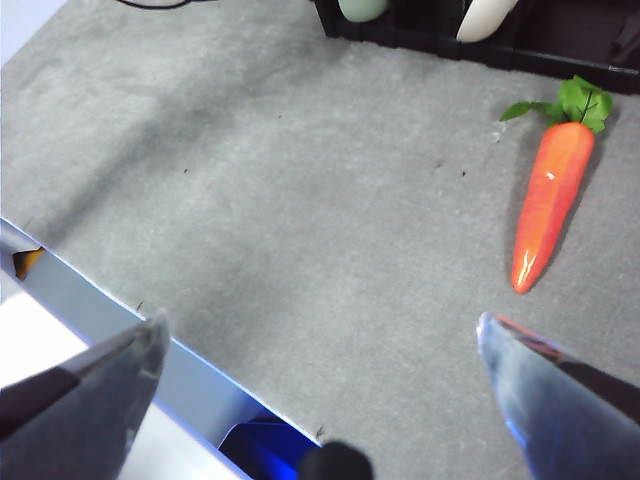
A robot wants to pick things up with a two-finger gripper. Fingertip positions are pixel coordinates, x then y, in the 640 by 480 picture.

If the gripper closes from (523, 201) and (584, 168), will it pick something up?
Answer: No

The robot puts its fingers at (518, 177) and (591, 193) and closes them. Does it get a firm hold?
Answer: Yes

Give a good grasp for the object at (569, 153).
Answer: [[508, 205], [581, 224]]

